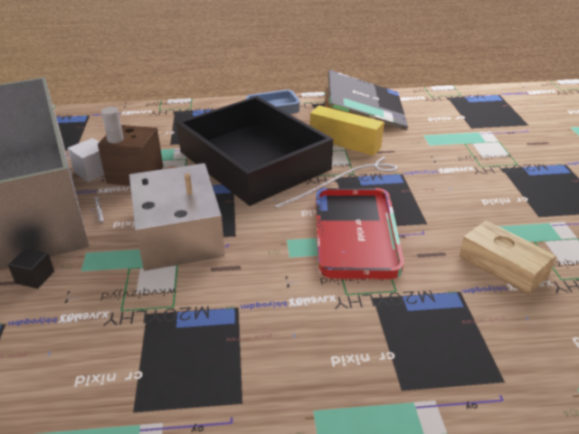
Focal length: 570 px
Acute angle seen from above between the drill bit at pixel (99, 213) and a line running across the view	69 degrees
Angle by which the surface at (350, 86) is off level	18 degrees
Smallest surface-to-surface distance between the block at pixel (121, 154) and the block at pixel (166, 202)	6.3 centimetres
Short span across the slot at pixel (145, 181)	0.8 centimetres
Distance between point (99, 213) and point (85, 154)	11.6 centimetres
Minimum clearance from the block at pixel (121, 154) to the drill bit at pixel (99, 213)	4.2 centimetres
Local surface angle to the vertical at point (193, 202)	90 degrees
